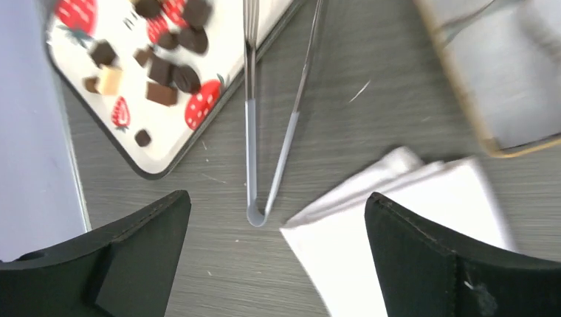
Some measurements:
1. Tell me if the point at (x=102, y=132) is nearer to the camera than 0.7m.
Yep
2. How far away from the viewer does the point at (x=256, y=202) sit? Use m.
0.361
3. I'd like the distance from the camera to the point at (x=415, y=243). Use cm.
9.5
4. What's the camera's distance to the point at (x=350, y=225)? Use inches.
11.6
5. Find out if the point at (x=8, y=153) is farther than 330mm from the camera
Yep
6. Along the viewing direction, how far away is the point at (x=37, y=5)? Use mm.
455
